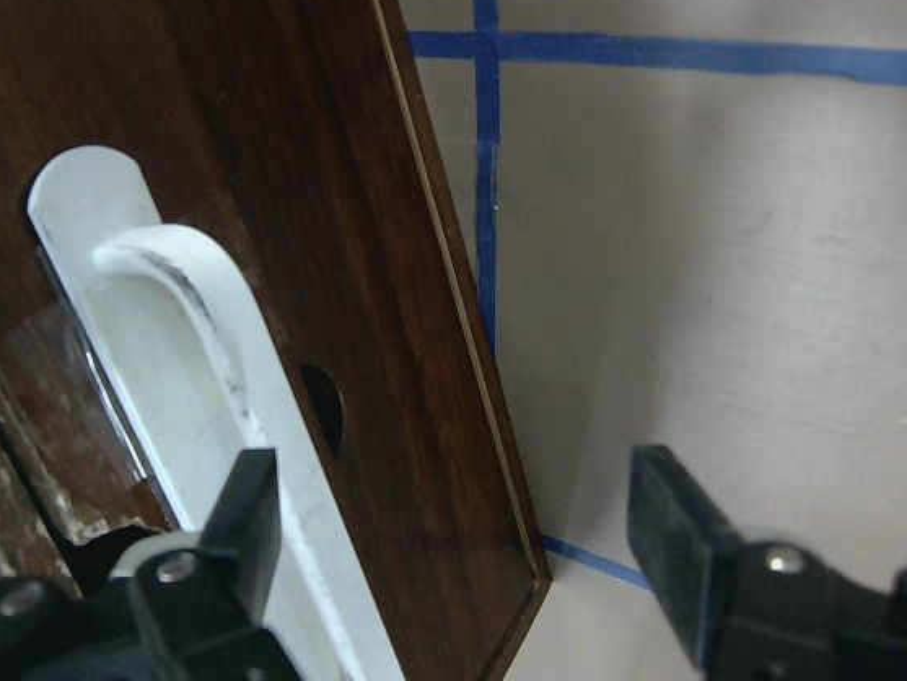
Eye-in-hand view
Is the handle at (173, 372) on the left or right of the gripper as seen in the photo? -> left
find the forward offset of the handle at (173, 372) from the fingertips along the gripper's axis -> 1.0 inches
